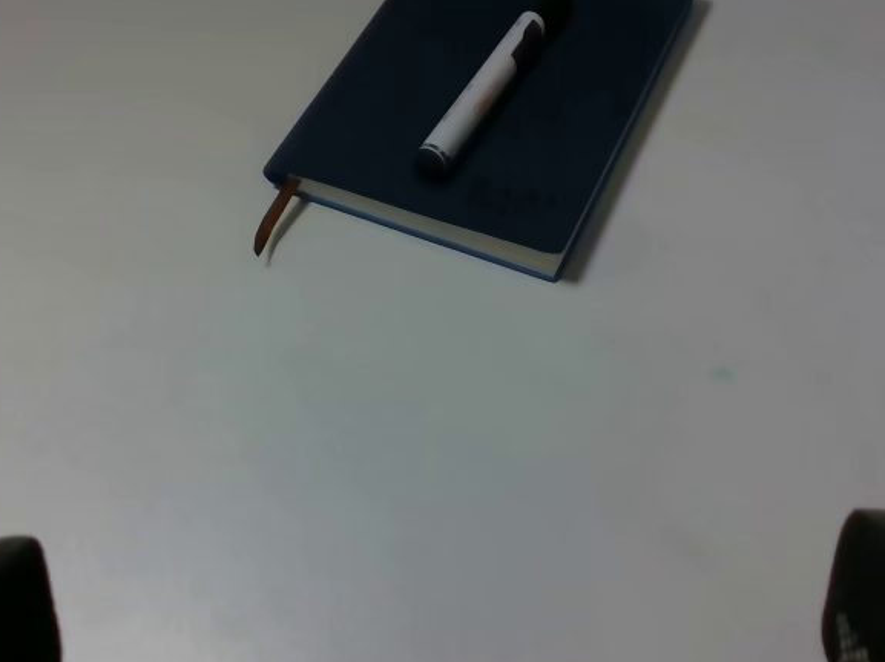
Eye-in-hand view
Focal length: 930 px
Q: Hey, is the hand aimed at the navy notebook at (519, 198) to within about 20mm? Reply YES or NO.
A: NO
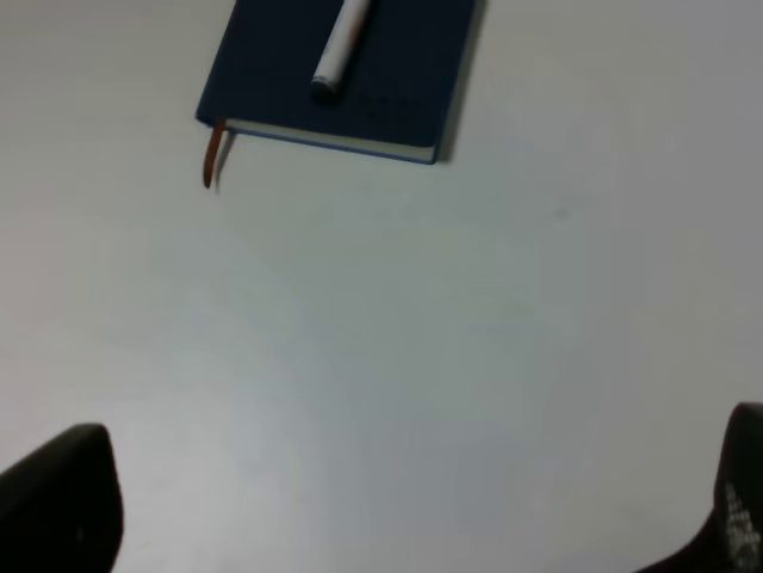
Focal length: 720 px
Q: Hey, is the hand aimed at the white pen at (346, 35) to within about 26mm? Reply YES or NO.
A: NO
